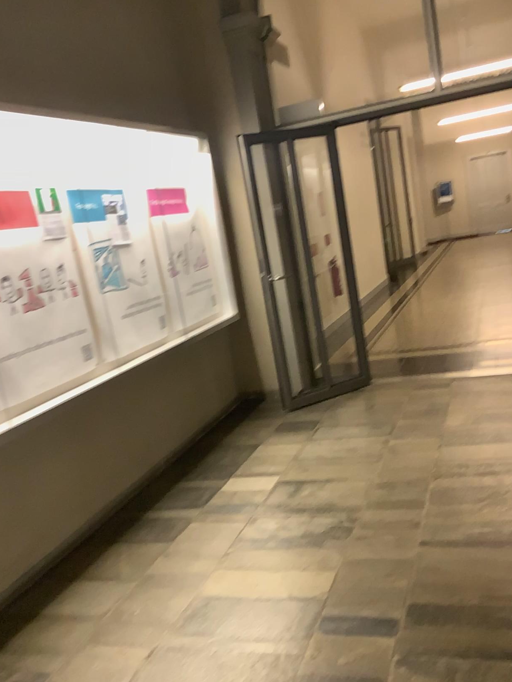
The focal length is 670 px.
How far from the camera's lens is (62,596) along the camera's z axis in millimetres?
2971

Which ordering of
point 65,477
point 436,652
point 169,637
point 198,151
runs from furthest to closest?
point 198,151
point 65,477
point 169,637
point 436,652

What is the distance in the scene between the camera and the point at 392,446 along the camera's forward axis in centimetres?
406

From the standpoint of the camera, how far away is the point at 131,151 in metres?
4.18

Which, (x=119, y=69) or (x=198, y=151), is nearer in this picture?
(x=119, y=69)

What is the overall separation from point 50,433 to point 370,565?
1666 mm

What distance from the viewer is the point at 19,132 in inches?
127

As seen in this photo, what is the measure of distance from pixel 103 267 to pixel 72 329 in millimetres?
486

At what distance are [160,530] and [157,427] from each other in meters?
0.97

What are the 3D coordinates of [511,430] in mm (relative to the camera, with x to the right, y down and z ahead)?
(1493, 523, 3882)

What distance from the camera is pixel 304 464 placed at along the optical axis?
13.2 ft

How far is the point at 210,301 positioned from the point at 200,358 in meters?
0.45

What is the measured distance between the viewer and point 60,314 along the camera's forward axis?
3.45 metres

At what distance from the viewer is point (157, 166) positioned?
445cm

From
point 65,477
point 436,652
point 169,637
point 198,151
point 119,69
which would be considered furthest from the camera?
point 198,151

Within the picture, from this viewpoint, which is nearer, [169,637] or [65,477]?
[169,637]

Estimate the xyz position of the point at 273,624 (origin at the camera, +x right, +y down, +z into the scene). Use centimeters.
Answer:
(6, 106, 250)

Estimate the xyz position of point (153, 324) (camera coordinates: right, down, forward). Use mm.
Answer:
(-653, -110, 4308)

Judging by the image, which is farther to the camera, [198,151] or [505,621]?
[198,151]

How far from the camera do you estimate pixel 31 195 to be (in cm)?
335

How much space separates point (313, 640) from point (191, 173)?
345 cm

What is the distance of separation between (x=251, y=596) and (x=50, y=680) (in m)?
0.80

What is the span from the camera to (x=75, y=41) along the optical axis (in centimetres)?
391
